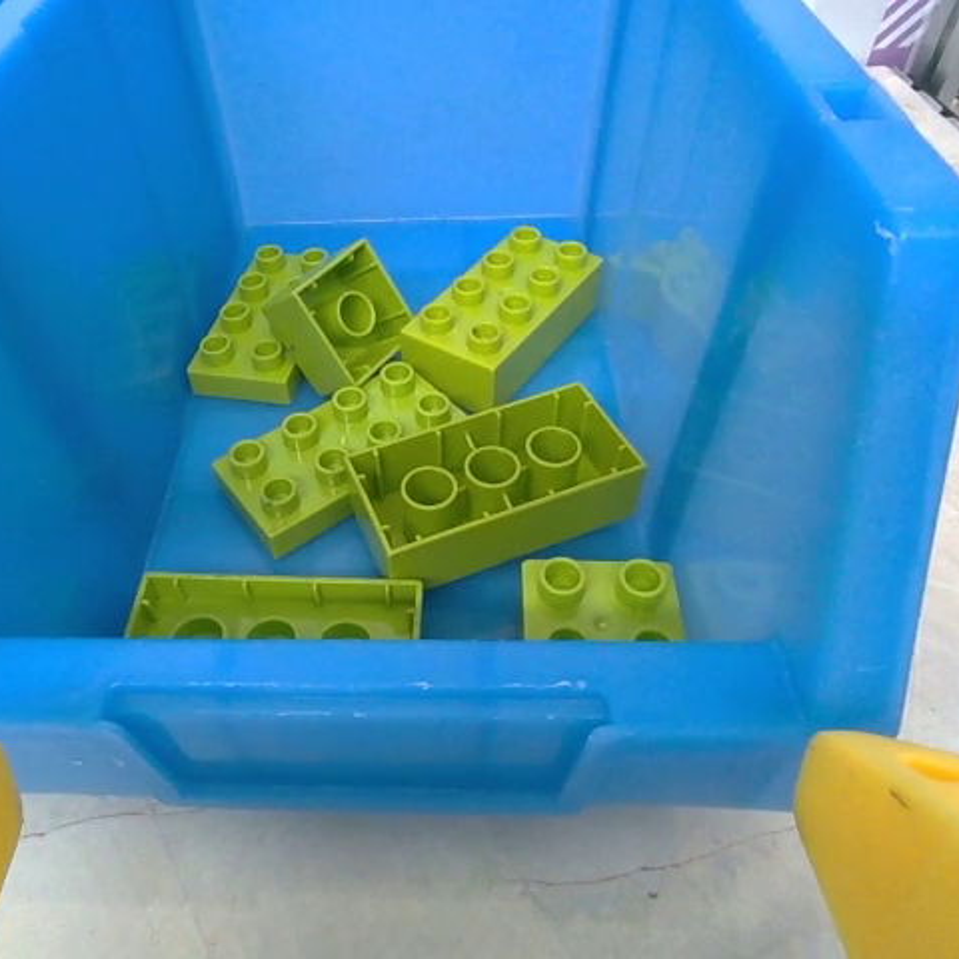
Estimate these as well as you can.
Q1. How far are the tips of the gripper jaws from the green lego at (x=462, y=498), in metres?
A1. 0.096 m

